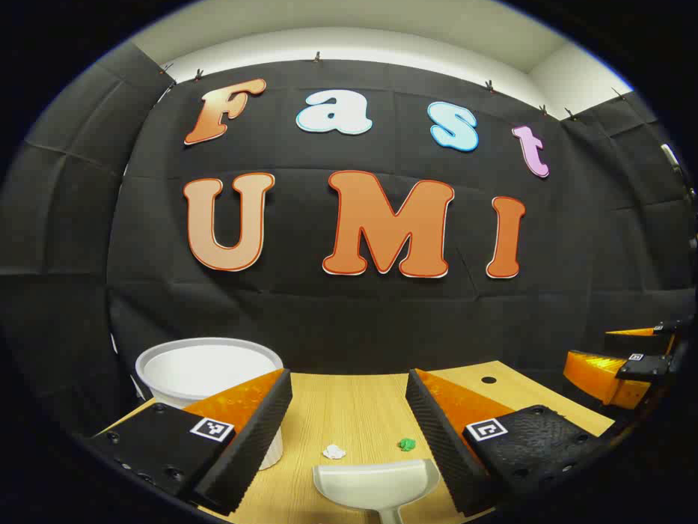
Prompt: Where along the depth axis is the wooden desktop located at (354,409), counting from the camera in cm?
Response: Approx. 49.9 cm.

Prompt: What's the camera depth reading for point (222,222) in cm?
Response: Approx. 62.2 cm.

Prompt: I'd like the distance from the camera to point (403,364). (Unit: cm)
Response: Approx. 68.2 cm.

Prompt: What distance separates point (518,189) from the camera in cm?
Response: Approx. 67.2 cm.

Prompt: How far is point (154,301) from me, looking through this camera in cm?
Response: Approx. 60.7 cm.

